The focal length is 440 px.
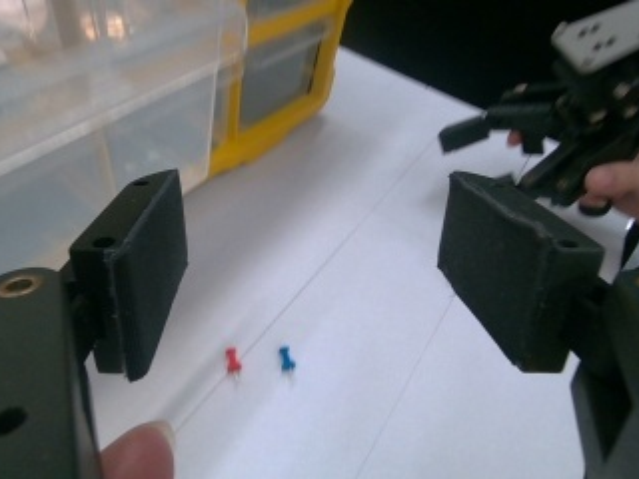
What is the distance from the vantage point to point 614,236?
1.373 ft

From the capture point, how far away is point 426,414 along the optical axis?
10.64 inches

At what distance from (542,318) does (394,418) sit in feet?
0.662

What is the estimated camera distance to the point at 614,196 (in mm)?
333

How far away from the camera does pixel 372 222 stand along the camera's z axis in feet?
1.223

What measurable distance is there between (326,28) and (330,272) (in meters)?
0.214

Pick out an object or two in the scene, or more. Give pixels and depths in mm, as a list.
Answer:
- red pin (232,360): 260 mm
- blue pin (286,358): 271 mm

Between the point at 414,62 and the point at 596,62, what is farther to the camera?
the point at 414,62

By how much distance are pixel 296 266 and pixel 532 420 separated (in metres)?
0.183

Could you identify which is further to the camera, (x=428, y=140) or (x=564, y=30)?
(x=428, y=140)

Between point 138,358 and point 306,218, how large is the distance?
0.278 meters

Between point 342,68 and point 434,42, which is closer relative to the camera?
point 342,68

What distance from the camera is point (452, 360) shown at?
0.300m

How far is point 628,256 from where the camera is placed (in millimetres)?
400

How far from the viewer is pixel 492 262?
97 millimetres

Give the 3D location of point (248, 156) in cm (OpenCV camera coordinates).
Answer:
(-6.3, -7.3, 37.7)

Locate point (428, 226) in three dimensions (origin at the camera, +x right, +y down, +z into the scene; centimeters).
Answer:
(9.3, -1.1, 38.4)

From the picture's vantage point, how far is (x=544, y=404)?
293 millimetres
